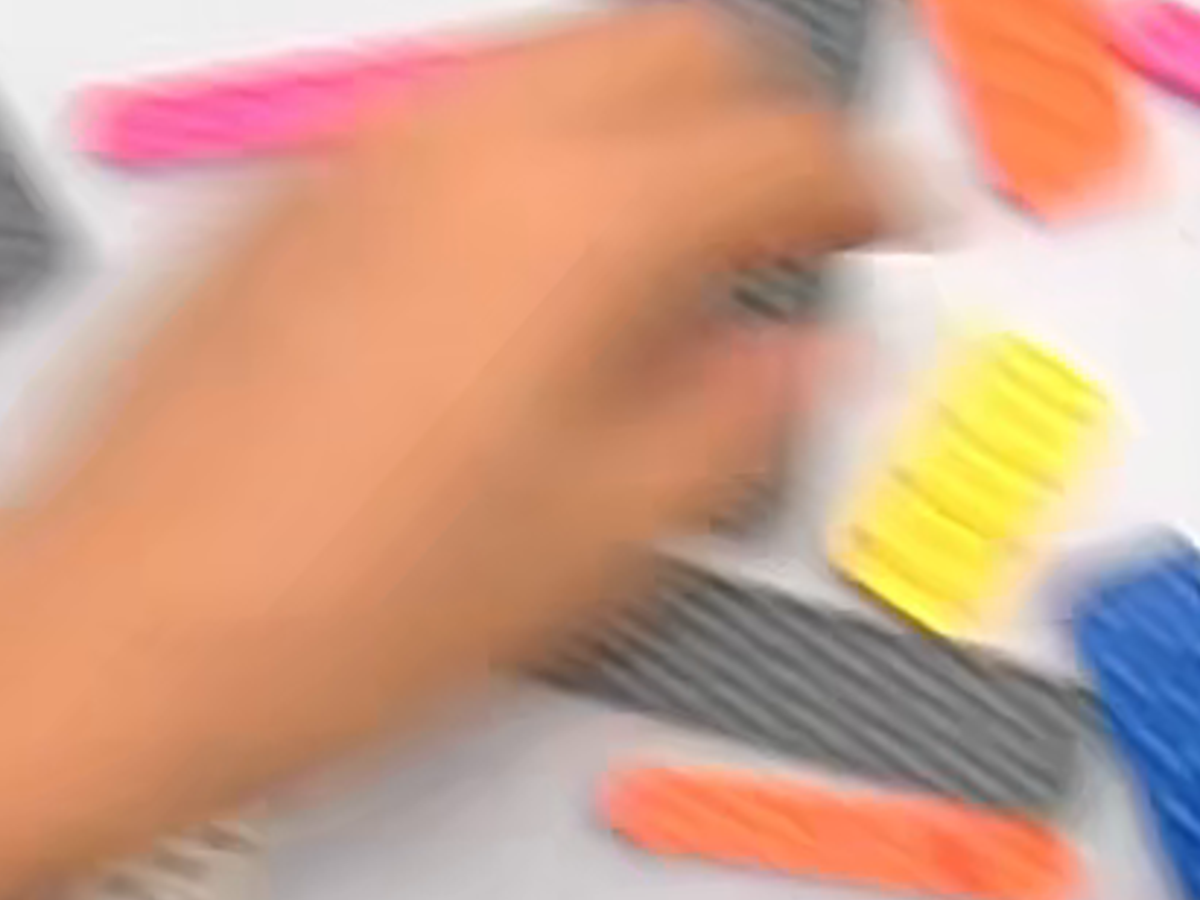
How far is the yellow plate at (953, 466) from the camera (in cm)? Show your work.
Endpoints: (1050, 346), (889, 612)
Real span ≈ 5.1 cm
Apparent span = sqrt((1050 - 889)^2 + (612 - 346)^2) = 311 px
Focal length ≈ 2210 px
Distance from the camera = focal length * real span / apparent span = 2210 * 5.1 / 311 = 36.2 cm
